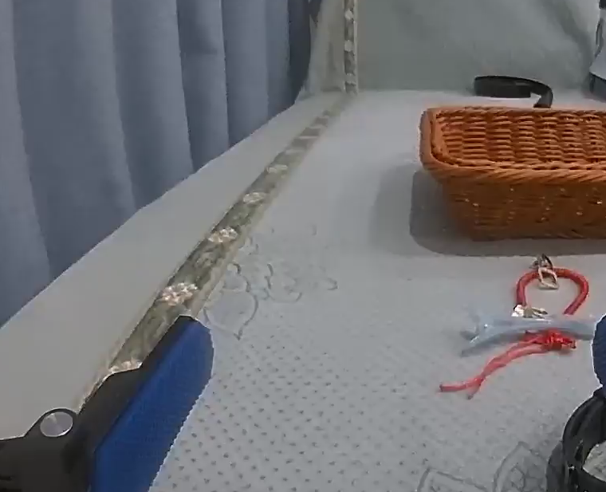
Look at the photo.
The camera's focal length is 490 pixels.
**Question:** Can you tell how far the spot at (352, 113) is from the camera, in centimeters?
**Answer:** 86.6 cm

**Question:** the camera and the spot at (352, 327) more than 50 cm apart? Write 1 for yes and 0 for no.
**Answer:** 0

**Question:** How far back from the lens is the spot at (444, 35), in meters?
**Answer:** 1.117 m

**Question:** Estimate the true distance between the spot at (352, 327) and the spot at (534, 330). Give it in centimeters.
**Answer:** 9.6 cm

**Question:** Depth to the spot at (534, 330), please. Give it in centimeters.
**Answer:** 22.9 cm

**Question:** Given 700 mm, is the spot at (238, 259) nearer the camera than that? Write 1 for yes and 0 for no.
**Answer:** 1

